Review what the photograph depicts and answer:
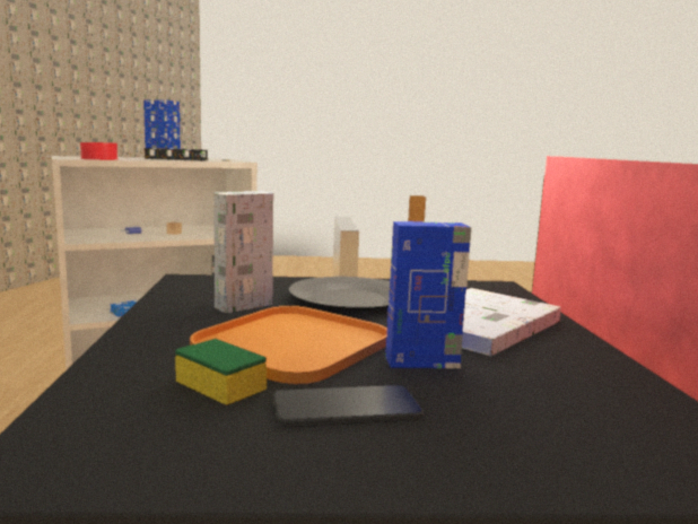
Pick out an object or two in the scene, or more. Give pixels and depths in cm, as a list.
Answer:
- phone [345, 405]: 58.2 cm
- plate [343, 291]: 105.0 cm
- box [427, 294]: 69.5 cm

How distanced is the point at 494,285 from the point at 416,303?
51.6cm

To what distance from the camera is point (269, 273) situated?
945 mm

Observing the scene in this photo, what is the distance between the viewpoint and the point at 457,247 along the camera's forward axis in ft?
2.255

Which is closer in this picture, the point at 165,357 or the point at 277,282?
the point at 165,357

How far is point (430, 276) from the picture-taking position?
2.267 ft

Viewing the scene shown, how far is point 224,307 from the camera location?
35.63 inches

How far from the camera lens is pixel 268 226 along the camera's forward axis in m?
0.928

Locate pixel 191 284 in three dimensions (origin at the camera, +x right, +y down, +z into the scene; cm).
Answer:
(-29.4, 4.1, 107.8)

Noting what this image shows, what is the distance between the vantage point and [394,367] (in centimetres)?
71.0

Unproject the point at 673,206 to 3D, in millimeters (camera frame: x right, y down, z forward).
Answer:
(421, -72, 780)

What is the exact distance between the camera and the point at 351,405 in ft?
1.911

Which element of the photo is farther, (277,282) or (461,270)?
(277,282)

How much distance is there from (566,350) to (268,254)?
0.463m

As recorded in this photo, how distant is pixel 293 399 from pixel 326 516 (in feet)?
0.589

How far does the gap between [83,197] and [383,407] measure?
1.636 m

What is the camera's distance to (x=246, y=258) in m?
0.911
